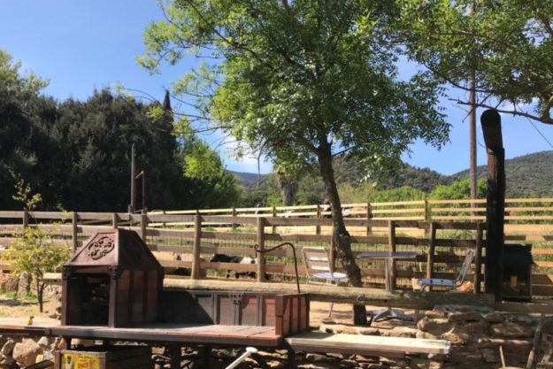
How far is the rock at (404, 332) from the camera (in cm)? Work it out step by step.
Edge pixels: (388, 330), (417, 332)
True size ≈ 29.0 cm
Size in pixels = √((417 − 388)² + (332 − 330)²) = 29 px
Focal length ≈ 550 px
Distance = focal length × true size ÷ size in pixels = 550 × 29.0 ÷ 29 = 550.0 cm
